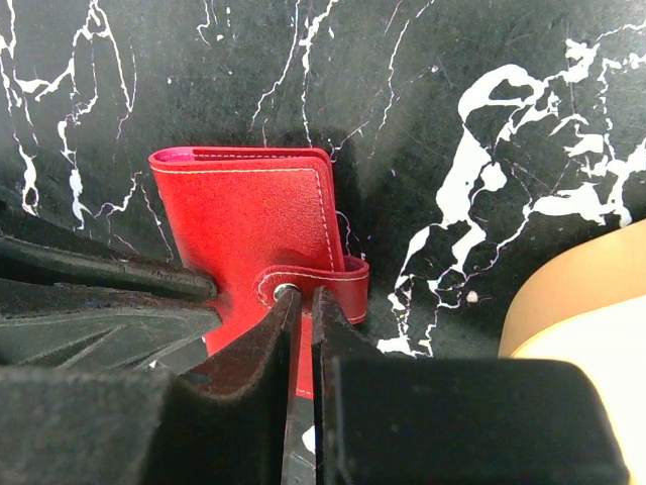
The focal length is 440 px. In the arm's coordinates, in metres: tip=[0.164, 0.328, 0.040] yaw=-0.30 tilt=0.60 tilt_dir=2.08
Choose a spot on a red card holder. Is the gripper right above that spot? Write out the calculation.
Red card holder: at (247, 199)
Where the gripper would land: (313, 289)
Error right in the image ≈ -0.024 m
Error up in the image ≈ 0.030 m
Image right, in the arm's axes = (cos(yaw), sin(yaw)) = (cos(-0.30), sin(-0.30)) = (0.955, -0.296)
Image up, in the arm's axes = (-sin(yaw), cos(yaw)) = (0.296, 0.955)
Move = error right × image right + error up × image up = -0.024 × (0.955, -0.296) + 0.030 × (0.296, 0.955) = (-0.014, 0.036) m
Goal = tip + move = (0.164, 0.328) + (-0.014, 0.036) = (0.150, 0.364) m
Distance to move = √((-0.014)² + 0.036²) = 0.039 m
Lined up (within 0.02 m)? 0.039 ≥ 0.02, so no
